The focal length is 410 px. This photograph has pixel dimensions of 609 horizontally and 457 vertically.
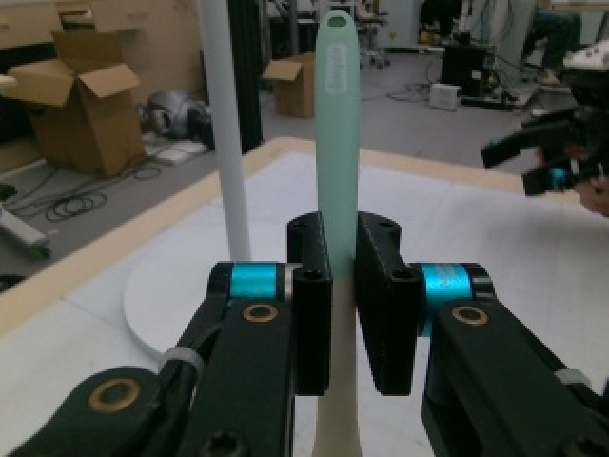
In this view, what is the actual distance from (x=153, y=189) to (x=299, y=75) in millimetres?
1305

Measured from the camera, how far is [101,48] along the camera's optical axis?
2.077 metres

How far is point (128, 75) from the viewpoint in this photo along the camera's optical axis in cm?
200.0

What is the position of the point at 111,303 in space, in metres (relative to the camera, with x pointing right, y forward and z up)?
(-0.173, 0.366, -0.067)

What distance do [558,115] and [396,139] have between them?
2.114m

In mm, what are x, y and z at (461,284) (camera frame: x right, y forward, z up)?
(30, 79, -11)

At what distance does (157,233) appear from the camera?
47.7 cm

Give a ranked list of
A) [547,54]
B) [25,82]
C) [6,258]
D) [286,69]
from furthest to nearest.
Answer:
[547,54]
[286,69]
[25,82]
[6,258]

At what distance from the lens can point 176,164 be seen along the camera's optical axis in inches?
88.13

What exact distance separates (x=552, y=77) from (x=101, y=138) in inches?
138.00

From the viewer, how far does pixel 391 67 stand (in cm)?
422.3

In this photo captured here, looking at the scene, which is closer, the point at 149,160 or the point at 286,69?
the point at 149,160

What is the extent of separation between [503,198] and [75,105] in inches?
78.95

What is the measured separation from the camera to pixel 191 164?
223.3 cm

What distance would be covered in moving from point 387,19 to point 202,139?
10.869 feet

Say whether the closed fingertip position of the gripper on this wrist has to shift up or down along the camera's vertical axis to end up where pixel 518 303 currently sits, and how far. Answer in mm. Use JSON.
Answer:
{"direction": "down", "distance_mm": 56}

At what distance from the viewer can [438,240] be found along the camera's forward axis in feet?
1.436

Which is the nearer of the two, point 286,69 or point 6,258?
point 6,258

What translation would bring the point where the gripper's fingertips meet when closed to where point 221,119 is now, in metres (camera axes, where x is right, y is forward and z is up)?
(-0.067, 0.181, 0.086)

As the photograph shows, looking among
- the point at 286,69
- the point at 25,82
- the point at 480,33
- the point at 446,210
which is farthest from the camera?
the point at 480,33

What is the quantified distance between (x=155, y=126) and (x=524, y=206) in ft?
7.419

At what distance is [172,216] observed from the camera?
0.522 m

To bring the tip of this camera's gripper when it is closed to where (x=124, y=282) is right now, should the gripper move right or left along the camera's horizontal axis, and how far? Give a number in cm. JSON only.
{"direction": "left", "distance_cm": 17.9}

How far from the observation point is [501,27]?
9.572 ft

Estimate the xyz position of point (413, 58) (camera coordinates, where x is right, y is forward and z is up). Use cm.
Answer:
(122.4, 463.4, 190.9)

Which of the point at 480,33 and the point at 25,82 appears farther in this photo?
the point at 480,33

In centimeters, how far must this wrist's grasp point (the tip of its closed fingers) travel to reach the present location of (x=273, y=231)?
33.2
